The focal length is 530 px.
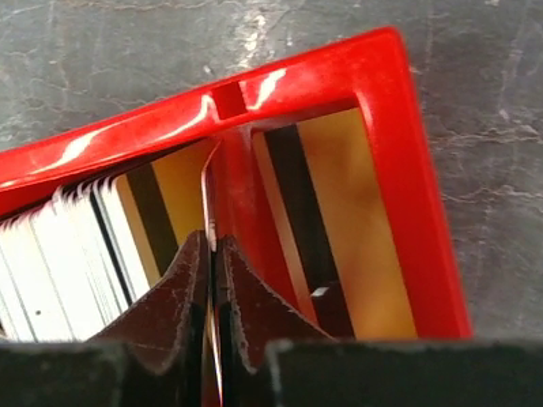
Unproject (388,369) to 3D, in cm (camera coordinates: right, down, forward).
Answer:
(0.7, 1.0, 3.5)

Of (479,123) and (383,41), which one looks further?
(479,123)

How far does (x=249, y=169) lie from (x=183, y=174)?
0.079ft

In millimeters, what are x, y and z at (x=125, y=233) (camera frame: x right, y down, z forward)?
(-45, 9, 163)

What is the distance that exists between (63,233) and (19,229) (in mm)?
18

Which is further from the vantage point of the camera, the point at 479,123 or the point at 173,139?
the point at 479,123

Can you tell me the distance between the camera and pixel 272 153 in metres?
0.175

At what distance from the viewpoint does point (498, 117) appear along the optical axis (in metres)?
0.169

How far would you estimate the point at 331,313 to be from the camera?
0.611 ft

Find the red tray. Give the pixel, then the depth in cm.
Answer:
[166, 125], 12.0 cm

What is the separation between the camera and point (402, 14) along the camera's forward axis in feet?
0.550

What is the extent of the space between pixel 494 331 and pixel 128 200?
0.428 ft

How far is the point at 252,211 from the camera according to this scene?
179 millimetres

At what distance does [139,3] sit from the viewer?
19.3 cm

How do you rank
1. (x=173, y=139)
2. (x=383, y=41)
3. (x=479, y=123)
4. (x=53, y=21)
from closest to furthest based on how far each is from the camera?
(x=383, y=41)
(x=173, y=139)
(x=479, y=123)
(x=53, y=21)

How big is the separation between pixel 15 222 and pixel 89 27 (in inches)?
3.28

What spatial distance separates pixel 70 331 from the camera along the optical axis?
178 millimetres

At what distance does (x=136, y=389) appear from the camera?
0.037m
